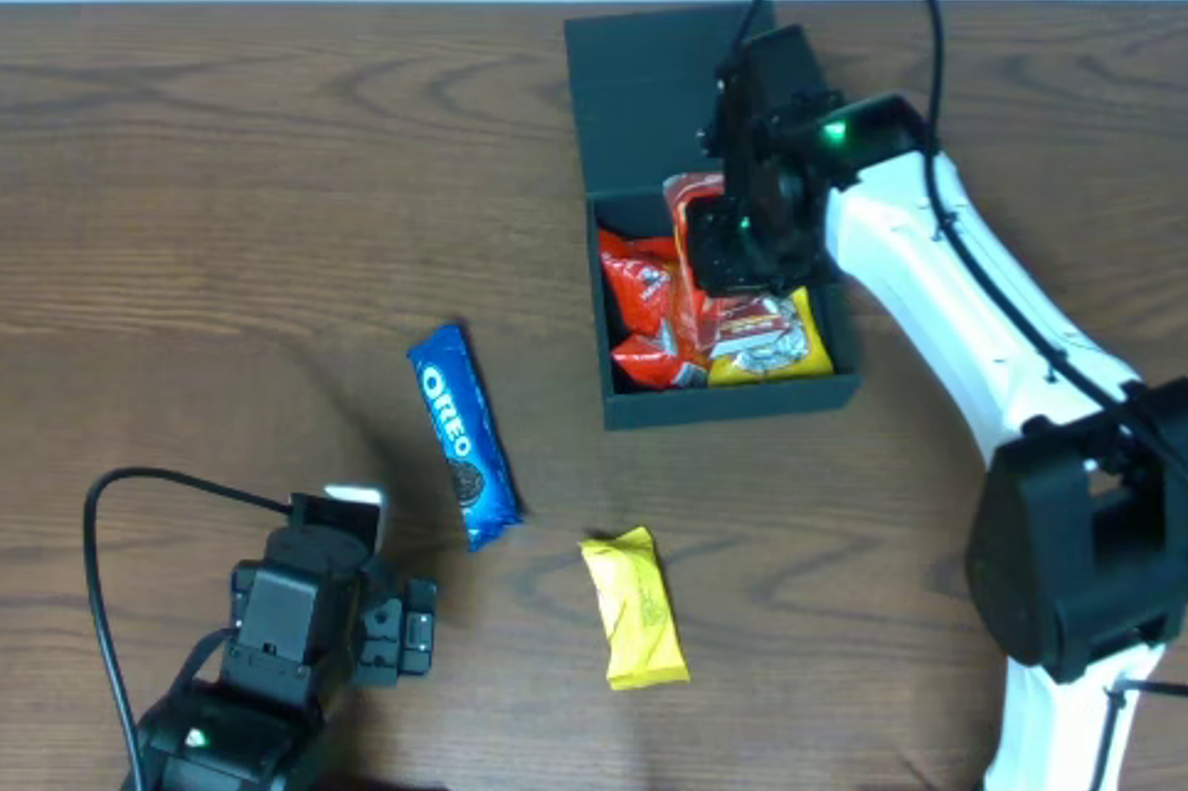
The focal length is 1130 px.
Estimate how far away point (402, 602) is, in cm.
73.0
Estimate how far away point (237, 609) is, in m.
0.758
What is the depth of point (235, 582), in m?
0.753
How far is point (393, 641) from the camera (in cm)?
73.6
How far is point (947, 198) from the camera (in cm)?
56.5
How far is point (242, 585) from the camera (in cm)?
75.3
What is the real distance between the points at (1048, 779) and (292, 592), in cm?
41.6
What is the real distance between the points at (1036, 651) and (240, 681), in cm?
40.7
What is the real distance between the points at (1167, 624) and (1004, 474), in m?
0.123
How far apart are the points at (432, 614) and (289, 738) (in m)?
0.193
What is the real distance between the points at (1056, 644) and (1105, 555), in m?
0.046
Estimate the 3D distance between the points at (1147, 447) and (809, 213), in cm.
21.1
